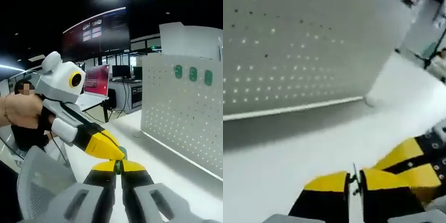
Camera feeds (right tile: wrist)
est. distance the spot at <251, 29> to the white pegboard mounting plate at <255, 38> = 2.2 cm.
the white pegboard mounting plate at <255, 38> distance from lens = 27.9 cm.
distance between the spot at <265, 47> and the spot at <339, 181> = 28.7 cm.
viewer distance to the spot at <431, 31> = 421.0 cm.
